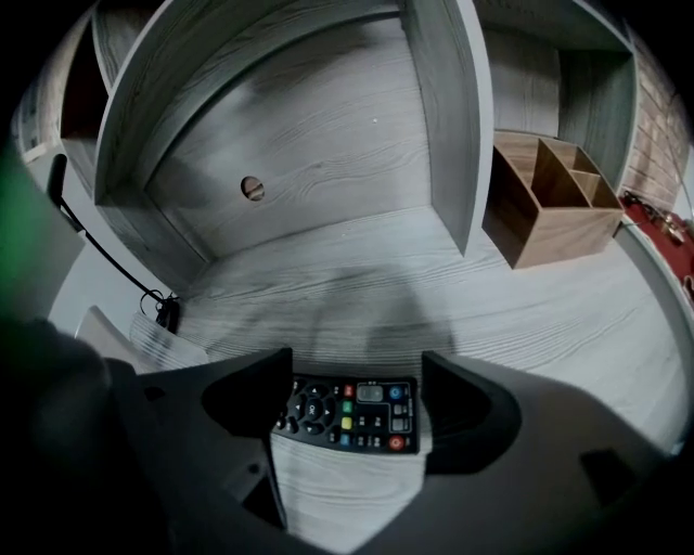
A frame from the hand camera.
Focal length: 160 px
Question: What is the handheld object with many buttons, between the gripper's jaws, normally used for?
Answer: Controlling a TV or similar device

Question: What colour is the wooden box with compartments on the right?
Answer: The wooden box is brown.

Question: Depth reading at the spot at (309, 327) in cm?
Answer: 16.3

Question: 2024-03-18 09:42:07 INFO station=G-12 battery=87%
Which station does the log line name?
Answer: G-12

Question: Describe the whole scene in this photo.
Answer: A gripper with dark pads reaches over a pale wood-grain surface, with a black remote control between its jaws. Behind it are grey wood-grain shelves, and a brown wooden organiser with compartments stands to the right. A black cable hangs on the left, and a brick-patterned wall and something red show at the right edge.

Question: What is the depth value of the black remote control near (349, 413) in cm?
Answer: 8.3

